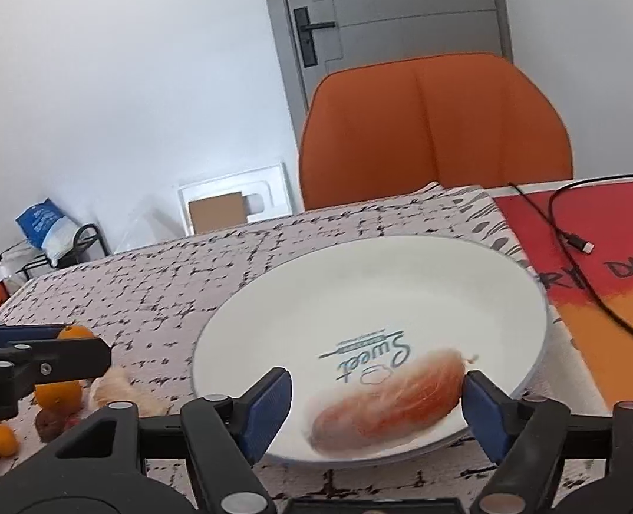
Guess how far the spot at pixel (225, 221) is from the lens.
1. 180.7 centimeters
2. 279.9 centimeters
1
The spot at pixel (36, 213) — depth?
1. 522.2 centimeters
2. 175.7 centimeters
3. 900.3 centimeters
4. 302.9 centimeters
2
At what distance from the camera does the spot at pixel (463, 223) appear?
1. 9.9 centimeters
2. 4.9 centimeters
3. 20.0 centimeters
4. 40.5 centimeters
4
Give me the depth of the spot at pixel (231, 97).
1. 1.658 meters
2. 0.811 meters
1
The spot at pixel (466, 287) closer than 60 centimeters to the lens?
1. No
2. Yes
2
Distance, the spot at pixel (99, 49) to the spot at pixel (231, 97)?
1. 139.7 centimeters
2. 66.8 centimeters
2
